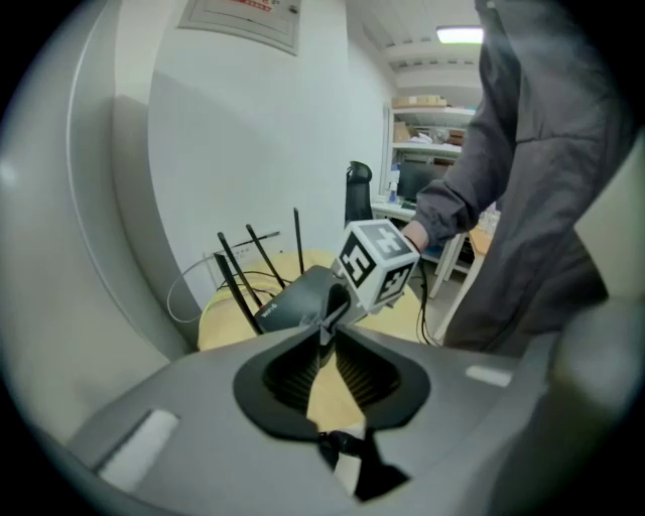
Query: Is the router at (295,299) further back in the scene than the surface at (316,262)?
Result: Nope.
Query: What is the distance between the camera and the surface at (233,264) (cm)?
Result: 25.2cm.
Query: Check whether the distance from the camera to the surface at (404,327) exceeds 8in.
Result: Yep.
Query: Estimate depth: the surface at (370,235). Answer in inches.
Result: Depth: 6.3in.
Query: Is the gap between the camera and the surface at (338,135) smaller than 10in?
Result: Nope.
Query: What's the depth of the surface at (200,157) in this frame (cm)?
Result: About 33.3cm.
